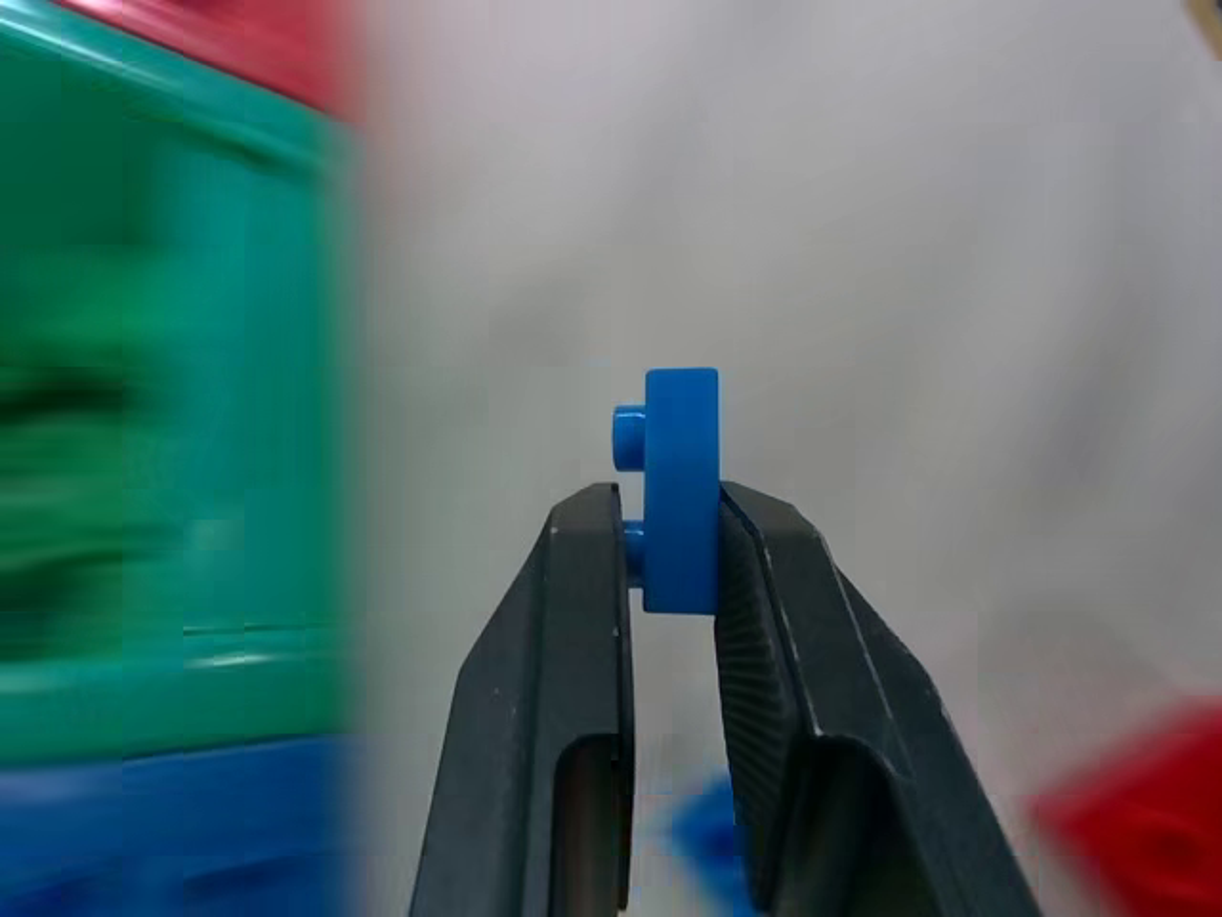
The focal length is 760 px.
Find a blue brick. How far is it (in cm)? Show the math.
Position in the image: (678, 488)
Edges: (665, 370), (669, 612)
Apparent size = √((669 - 665)² + (612 - 370)²) = 242 px
Actual size ≈ 2.9 cm
Depth = focal length × actual size / apparent size = 760 × 2.9 / 242 = 9.1 cm
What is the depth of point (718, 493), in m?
0.087
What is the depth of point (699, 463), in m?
0.088
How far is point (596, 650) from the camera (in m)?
0.065
